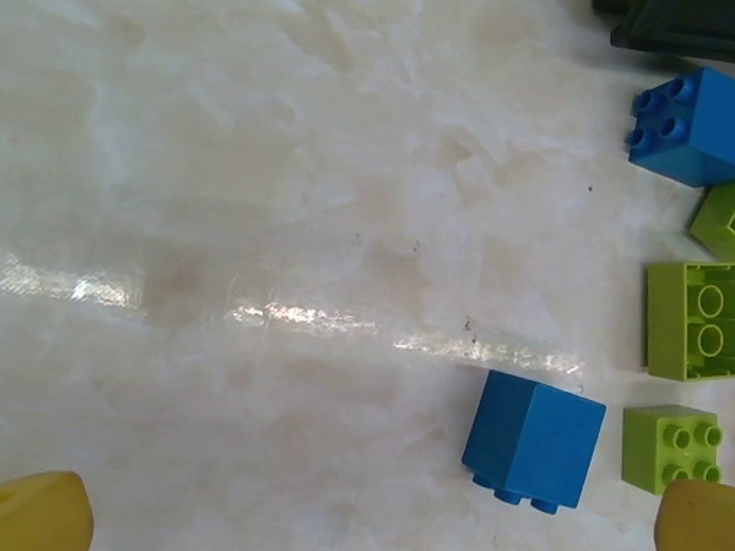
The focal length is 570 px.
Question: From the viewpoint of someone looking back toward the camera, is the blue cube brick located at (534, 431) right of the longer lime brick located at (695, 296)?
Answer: Yes.

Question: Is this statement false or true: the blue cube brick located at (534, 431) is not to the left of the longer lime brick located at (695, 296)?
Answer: False.

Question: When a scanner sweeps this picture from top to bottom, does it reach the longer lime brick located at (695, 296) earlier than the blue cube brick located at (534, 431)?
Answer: Yes.

